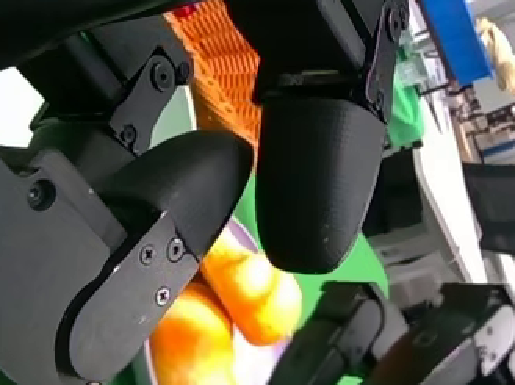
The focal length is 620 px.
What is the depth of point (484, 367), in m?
0.235
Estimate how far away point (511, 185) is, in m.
2.151
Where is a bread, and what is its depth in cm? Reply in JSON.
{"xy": [199, 351], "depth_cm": 37.3}
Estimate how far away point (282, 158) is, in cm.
12.8
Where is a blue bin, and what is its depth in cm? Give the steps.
Pixel: (450, 32)
Opposite edges: (429, 28), (471, 12)
Apparent size = √((471 - 429)² + (28 - 12)²) = 45 px
True size ≈ 8.4 cm
Depth = focal length · true size / apparent size = 620 · 8.4 / 45 = 115.7 cm
